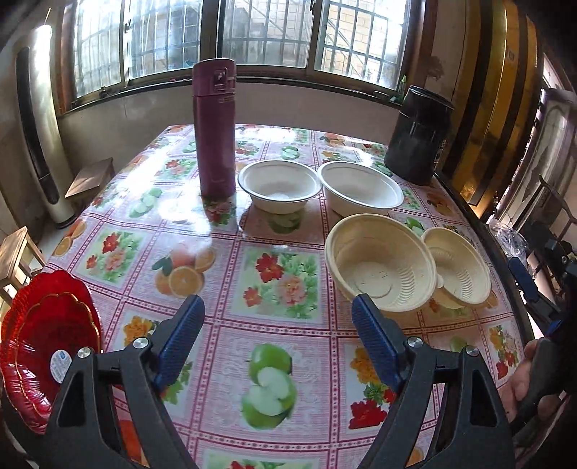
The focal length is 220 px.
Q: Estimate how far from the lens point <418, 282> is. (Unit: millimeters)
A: about 237 millimeters
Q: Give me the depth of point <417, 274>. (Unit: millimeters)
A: about 245 millimeters
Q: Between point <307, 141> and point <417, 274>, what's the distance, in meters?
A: about 0.468 meters
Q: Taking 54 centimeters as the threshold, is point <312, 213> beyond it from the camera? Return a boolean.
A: false
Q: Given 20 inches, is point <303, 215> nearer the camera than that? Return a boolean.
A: true
